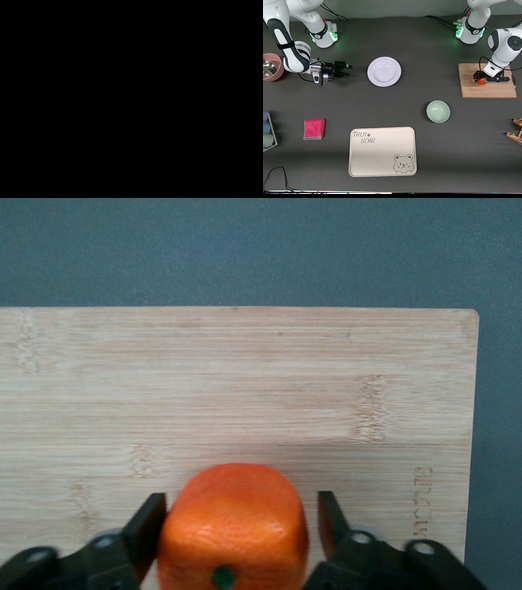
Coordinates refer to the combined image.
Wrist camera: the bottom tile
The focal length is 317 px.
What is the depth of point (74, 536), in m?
0.177
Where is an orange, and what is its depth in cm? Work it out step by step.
Pixel: (233, 525)
Edge pixels: (162, 526), (306, 526)
Apparent span = 306 - 162 = 144 px
Real span ≈ 5.8 cm
Depth = focal length × real span / apparent span = 317 × 5.8 / 144 = 12.8 cm
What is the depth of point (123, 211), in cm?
17.5
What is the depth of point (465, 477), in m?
0.172
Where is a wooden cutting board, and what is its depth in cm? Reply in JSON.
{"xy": [244, 386], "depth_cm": 16.9}
